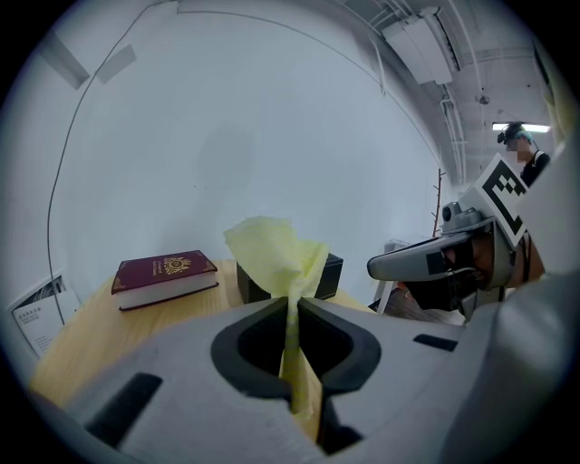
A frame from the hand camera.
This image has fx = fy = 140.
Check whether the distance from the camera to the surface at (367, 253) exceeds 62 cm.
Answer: yep
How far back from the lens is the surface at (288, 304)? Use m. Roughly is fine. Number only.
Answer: 0.09
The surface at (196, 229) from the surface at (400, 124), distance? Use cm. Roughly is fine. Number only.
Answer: 173
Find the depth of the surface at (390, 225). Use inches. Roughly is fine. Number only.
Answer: 37
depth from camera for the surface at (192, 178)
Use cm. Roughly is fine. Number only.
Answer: 42
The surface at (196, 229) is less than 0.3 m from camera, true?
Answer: nope
